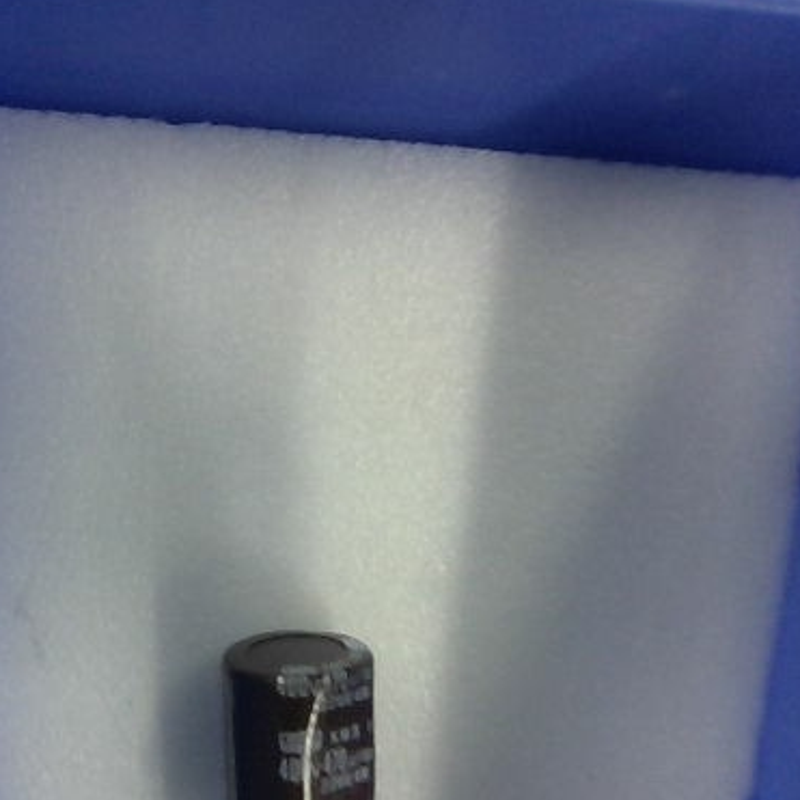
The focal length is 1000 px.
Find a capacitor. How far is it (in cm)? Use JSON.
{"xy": [300, 736], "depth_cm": 19.4}
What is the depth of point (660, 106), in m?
0.191
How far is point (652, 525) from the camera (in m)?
0.223
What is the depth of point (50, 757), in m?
0.224
